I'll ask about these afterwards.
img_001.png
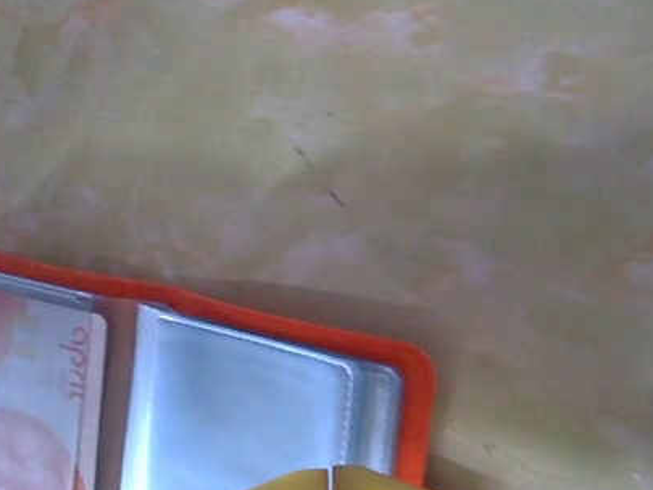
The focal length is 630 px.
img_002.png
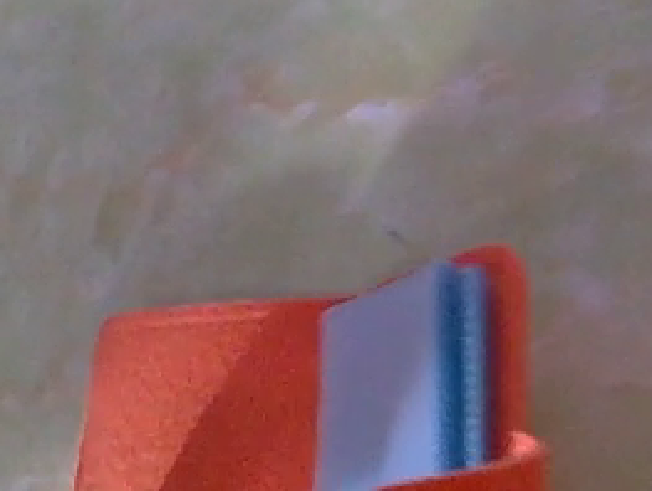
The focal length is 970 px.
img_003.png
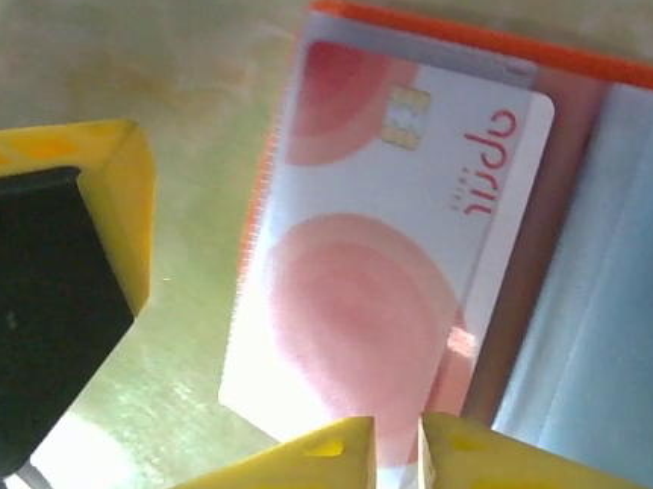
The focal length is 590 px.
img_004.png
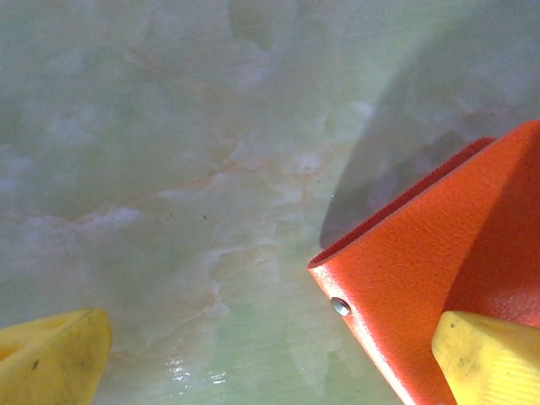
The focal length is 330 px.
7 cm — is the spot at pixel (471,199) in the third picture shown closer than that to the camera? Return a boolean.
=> false
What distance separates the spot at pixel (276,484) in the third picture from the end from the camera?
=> Close to 20.8 cm.
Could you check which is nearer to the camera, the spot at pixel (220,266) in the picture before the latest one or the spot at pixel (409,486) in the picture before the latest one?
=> The spot at pixel (409,486) in the picture before the latest one is closer.
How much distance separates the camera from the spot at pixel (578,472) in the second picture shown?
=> Roughly 18.1 cm from the viewpoint.
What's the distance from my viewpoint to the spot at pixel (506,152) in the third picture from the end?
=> The depth is 20.3 cm.
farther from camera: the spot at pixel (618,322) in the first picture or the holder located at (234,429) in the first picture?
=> The holder located at (234,429) in the first picture, I'd say.
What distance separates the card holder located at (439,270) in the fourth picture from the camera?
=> It's about 8.7 cm away.
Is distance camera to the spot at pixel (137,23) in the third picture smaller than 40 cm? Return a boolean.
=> true
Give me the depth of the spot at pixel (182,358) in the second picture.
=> It's about 23.4 cm away.
